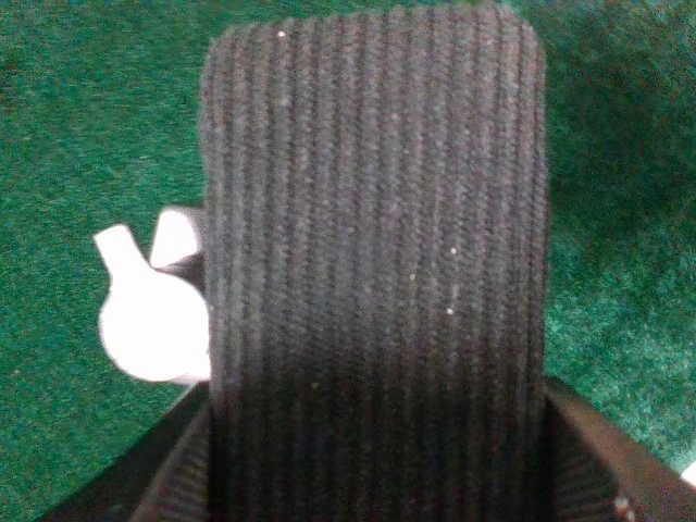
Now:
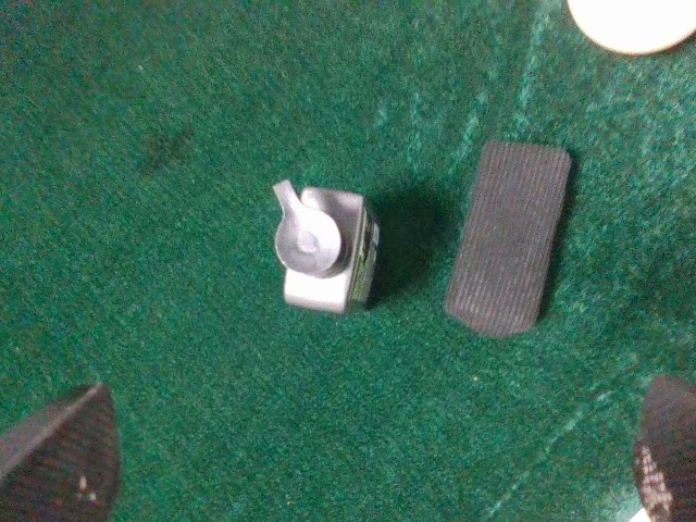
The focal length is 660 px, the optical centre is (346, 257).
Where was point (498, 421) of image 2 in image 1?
hidden
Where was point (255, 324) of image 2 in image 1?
hidden
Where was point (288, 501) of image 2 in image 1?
out of view
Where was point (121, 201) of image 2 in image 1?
out of view
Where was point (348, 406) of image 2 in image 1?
hidden
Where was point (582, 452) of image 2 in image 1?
hidden
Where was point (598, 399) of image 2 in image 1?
hidden
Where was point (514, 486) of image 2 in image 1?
out of view
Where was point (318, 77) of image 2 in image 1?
out of view
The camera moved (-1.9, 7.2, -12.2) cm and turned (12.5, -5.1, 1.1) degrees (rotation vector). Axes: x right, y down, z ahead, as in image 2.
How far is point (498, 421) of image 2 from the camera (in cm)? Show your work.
Same point in image 1: hidden, so can't triangulate
Estimated depth ≈ 42.9 cm
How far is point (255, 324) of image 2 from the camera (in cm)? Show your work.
Same point in image 1: hidden, so can't triangulate
Estimated depth ≈ 45.5 cm
